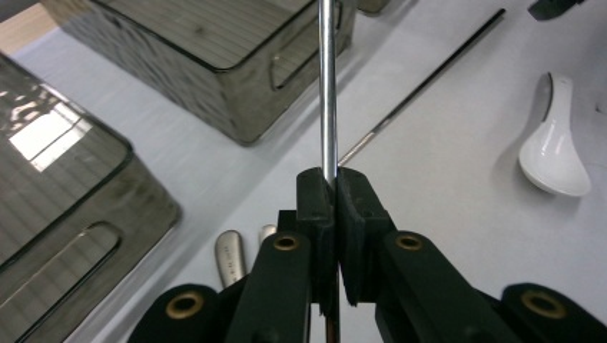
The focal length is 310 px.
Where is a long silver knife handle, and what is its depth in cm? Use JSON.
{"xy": [228, 243], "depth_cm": 19.4}
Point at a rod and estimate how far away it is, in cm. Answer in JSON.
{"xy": [496, 17], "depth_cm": 30.1}
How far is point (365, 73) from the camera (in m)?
0.268
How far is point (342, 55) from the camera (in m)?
0.280
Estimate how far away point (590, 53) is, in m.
0.274
